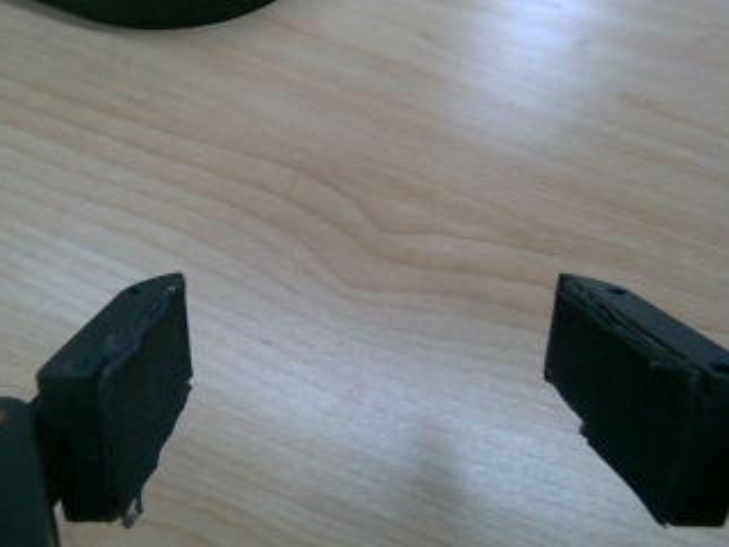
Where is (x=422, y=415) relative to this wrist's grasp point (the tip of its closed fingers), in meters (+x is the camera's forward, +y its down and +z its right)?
(0.034, 0.035, 0.017)

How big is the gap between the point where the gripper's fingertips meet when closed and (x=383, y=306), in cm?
5.0

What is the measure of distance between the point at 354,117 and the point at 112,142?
95mm

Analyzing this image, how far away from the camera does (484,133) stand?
20.4cm

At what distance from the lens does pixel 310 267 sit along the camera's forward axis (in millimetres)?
166

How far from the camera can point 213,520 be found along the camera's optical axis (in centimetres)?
12.7

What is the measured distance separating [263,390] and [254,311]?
0.026m

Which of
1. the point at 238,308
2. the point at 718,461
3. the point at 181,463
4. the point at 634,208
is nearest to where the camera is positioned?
the point at 718,461

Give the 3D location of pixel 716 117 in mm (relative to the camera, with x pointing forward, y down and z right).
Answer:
(221, -66, 148)

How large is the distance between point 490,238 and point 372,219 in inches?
1.67

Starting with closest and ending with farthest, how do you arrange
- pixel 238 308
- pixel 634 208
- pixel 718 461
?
pixel 718 461 < pixel 238 308 < pixel 634 208

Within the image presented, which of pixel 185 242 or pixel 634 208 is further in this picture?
pixel 634 208

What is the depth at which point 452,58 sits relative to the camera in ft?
0.736

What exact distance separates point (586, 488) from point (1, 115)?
0.802 feet

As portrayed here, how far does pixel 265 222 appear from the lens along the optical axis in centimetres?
17.3

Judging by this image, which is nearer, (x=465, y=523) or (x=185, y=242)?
(x=465, y=523)

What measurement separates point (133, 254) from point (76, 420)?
112 millimetres

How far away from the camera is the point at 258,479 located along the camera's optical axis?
0.438ft

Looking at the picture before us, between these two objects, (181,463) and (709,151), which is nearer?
(181,463)

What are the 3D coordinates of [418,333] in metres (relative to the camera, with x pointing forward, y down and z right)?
(0.159, 0.019, 0.017)

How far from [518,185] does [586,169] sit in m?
0.030

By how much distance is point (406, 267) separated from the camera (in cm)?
17.0

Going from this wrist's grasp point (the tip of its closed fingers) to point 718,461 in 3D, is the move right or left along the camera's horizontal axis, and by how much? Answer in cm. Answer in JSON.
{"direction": "right", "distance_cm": 4.7}

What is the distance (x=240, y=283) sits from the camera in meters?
0.161

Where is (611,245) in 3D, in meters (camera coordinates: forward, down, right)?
(0.184, -0.010, 0.088)

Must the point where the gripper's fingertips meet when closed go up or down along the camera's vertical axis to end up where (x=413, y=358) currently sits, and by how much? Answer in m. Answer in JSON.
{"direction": "down", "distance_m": 0.020}

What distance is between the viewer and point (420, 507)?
0.443ft
